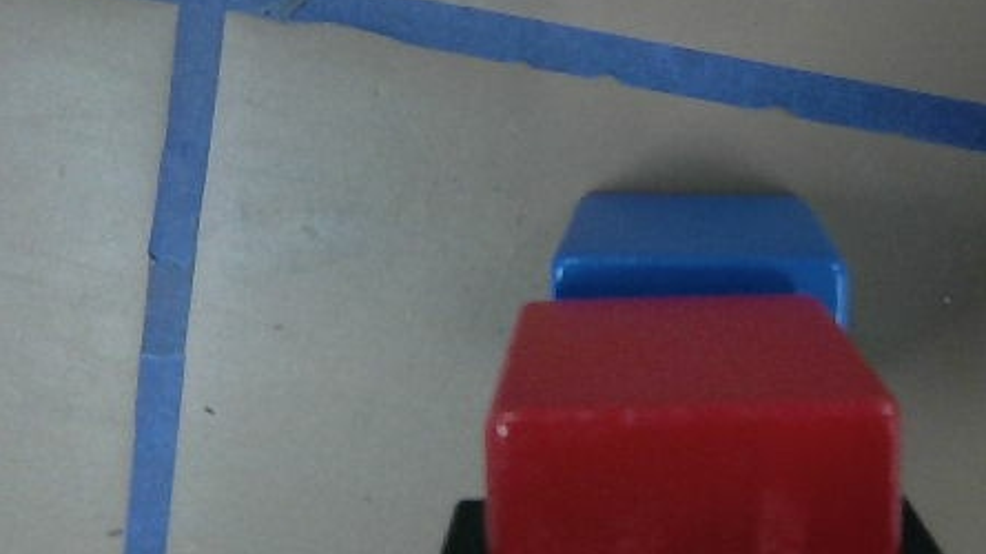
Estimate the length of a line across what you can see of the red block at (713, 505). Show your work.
Actual span ≈ 4.9 cm
Edge pixels: (488, 505), (898, 505)
Apparent span = 898 - 488 = 410 px
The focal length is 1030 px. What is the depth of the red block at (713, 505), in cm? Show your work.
Distance from the camera = focal length * actual span / apparent span = 1030 * 4.9 / 410 = 12.3 cm
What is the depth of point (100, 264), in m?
0.230
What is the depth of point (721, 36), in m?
0.212
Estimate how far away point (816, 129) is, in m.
0.214
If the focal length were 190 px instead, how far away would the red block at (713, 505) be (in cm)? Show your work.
Distance from the camera = focal length * actual span / apparent span = 190 * 4.9 / 410 = 2.3 cm
